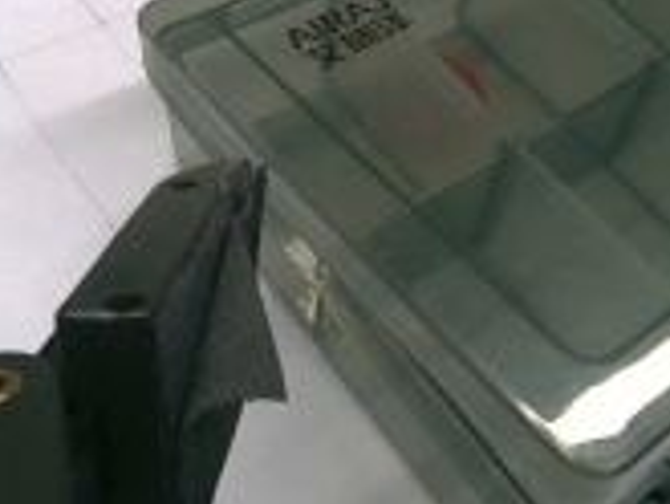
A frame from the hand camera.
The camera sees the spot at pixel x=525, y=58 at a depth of 0.201 m.
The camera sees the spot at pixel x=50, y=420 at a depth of 0.067 m.
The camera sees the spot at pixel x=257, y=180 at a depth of 0.115 m.
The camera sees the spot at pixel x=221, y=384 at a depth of 0.090 m.
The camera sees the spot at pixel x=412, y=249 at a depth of 0.162 m.
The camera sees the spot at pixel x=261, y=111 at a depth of 0.173 m.
